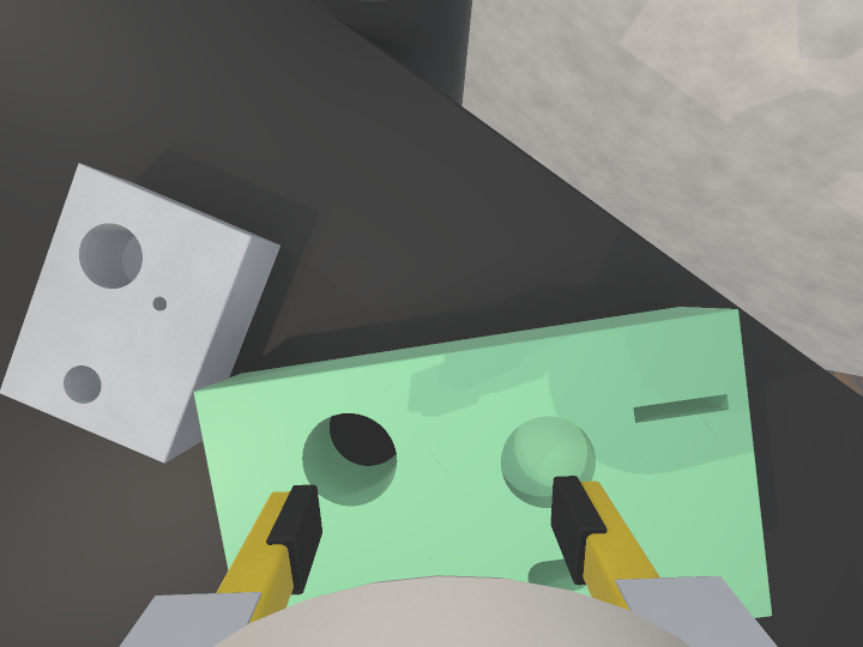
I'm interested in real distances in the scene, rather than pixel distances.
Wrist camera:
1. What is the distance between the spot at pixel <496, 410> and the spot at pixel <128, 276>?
Approx. 7.1 in
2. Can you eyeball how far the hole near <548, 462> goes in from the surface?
Approx. 0.4 in
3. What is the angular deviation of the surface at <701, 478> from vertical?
Approx. 90°
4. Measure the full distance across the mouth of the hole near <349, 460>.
Approx. 1.5 in
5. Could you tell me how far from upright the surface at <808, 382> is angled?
Approx. 90°
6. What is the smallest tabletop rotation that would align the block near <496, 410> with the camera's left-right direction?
Approx. 9°
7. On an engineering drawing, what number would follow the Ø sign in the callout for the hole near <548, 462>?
Approx. 1.5 in
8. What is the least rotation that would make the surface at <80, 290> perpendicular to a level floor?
Approx. 90°
